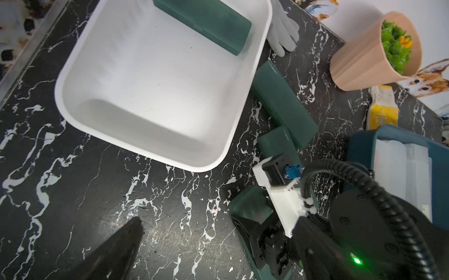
1. If I push the white tub at (152, 89) from its left side, will it move away from the centre or toward the centre of the photo?
toward the centre
2. To put the tan plant pot at (360, 67) at the image centre by turning the camera, should the camera turn left or right?
right
3. If someone wants to set a spoon beside the grey glove on the same side as the gripper, which side, left or right, in the camera's view should they use?
left
